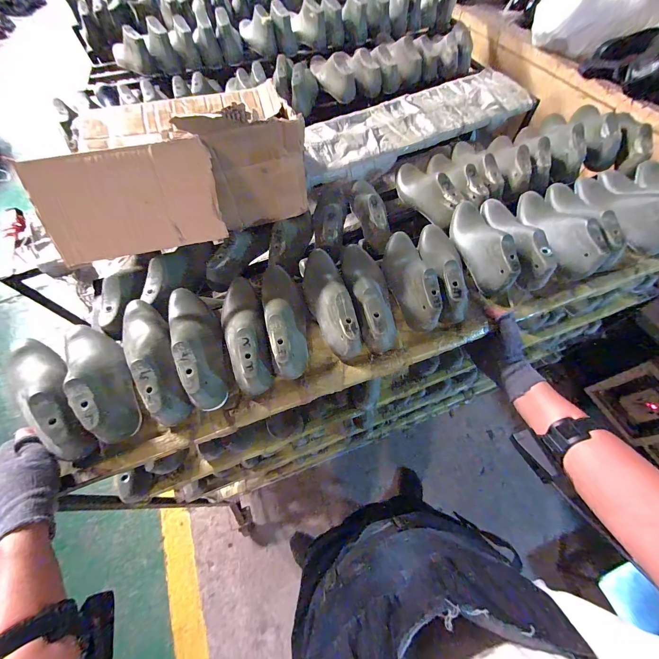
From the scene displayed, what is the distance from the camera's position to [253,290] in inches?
21.38

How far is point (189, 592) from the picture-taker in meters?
1.182

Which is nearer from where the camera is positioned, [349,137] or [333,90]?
[349,137]

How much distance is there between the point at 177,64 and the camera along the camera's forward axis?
1016 millimetres

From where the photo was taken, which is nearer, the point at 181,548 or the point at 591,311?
the point at 591,311

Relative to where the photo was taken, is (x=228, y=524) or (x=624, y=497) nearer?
(x=624, y=497)

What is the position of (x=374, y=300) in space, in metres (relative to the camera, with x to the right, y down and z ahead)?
(0.072, -0.046, 0.462)

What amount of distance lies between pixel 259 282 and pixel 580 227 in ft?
1.974

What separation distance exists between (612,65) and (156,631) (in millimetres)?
2702

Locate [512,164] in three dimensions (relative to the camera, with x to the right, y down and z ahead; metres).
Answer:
(0.454, -0.408, 0.723)

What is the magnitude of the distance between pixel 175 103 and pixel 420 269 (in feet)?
2.131

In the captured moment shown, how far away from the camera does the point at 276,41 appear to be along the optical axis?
1.005 metres

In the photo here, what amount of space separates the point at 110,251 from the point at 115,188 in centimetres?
9.8

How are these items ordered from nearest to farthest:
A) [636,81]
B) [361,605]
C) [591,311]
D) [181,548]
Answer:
[361,605], [591,311], [636,81], [181,548]

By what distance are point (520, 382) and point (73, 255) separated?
752mm

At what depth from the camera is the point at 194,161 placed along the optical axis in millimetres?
451

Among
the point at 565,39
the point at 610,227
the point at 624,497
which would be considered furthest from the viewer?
the point at 565,39

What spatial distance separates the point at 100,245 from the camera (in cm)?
47.2

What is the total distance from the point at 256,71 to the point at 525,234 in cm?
92.2

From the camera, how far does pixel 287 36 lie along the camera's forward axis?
99.4 cm

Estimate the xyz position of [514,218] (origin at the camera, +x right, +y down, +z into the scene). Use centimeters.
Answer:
(41.4, -24.8, 65.1)

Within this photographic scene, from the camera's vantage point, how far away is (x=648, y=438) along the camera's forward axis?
3.824 feet

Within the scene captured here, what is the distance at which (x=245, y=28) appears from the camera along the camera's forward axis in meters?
1.075
